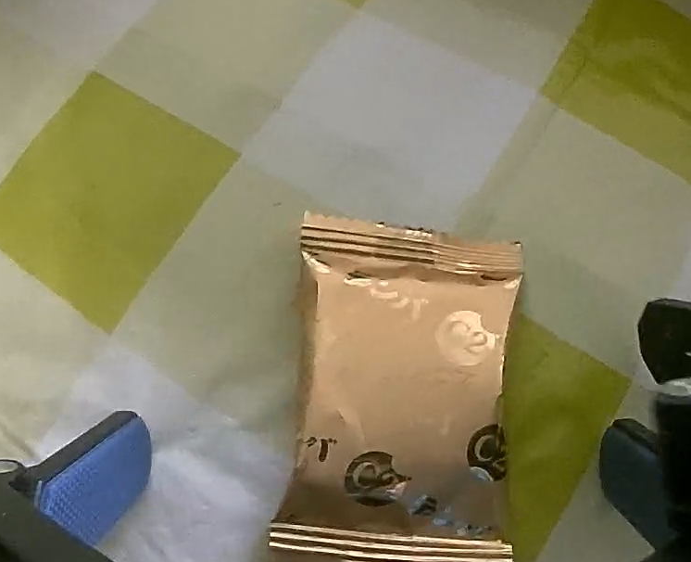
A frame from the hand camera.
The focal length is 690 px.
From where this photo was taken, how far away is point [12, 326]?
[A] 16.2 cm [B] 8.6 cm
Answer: A
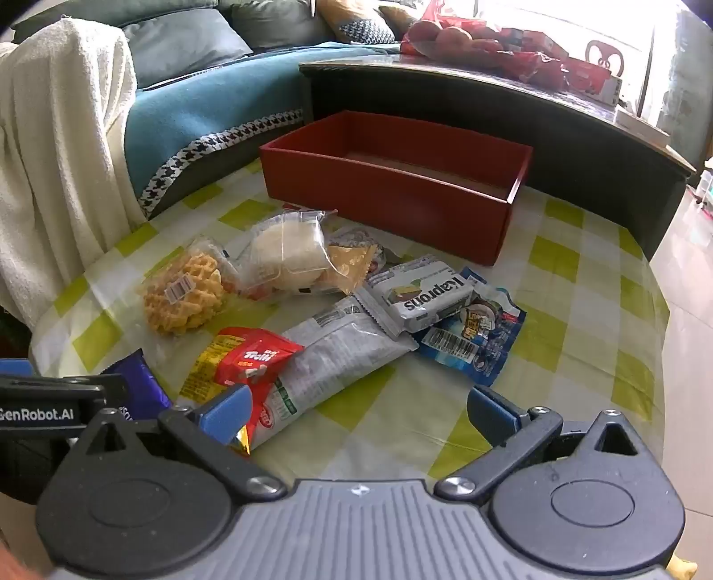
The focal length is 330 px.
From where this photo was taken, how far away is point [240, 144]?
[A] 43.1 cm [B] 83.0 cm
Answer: A
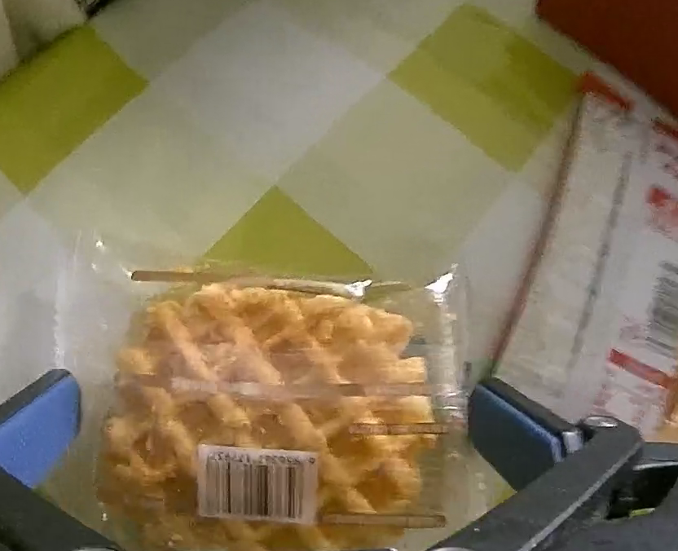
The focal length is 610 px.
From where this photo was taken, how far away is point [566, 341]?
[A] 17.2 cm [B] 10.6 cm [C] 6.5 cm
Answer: A
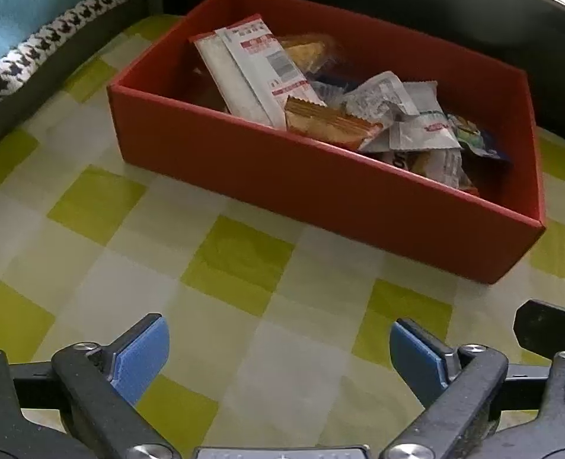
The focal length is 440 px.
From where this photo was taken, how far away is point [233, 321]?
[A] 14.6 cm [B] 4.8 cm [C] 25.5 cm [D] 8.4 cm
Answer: C
